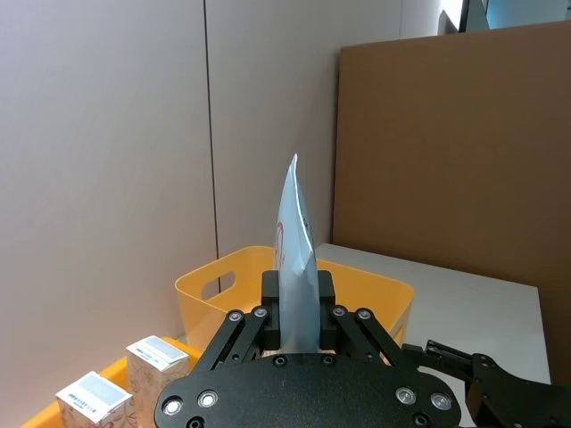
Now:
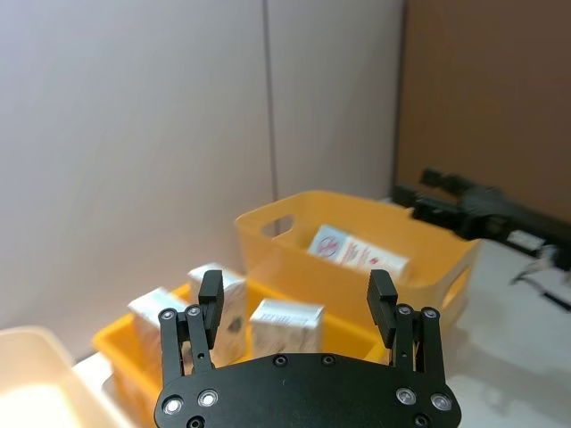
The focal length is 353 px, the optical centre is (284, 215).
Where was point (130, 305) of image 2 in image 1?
[58, 394]
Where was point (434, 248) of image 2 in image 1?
[370, 303]
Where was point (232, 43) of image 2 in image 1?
[174, 108]
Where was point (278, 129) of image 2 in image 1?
[220, 188]
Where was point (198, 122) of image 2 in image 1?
[138, 185]
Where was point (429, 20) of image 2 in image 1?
[357, 85]
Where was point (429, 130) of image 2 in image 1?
[361, 183]
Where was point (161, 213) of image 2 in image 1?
[96, 281]
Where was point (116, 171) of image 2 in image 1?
[45, 241]
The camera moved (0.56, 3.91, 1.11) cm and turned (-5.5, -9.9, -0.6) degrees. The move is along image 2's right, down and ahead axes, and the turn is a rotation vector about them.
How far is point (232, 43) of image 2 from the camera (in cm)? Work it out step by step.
Same point in image 1: (174, 108)
Lens distortion: small
Without the rotation = (174, 108) rotated by (5.5, 9.9, 0.6) degrees = (237, 74)
Shift in y = 74 − 43 = 31 px
Pixels from centre = 74 − 215 = -141 px
Depth = (focal length × move down − pixels from centre × move ahead) / shift = (353 × 3.91 − (-141) × 1.11) / 31 = (1380.23 − (-156.51)) / 31 = 1536.74 / 31 = 49.6 cm
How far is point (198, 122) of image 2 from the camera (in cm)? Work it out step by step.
Same point in image 1: (138, 185)
Lens distortion: small
Without the rotation = (138, 185) rotated by (5.5, 9.9, 0.6) degrees = (204, 152)
Shift in y = 152 − 122 = 30 px
Pixels from centre = 152 − 215 = -63 px
Depth = (focal length × move down − pixels from centre × move ahead) / shift = (353 × 3.91 − (-63) × 1.11) / 30 = (1380.23 − (-69.93)) / 30 = 1450.16 / 30 = 48.3 cm
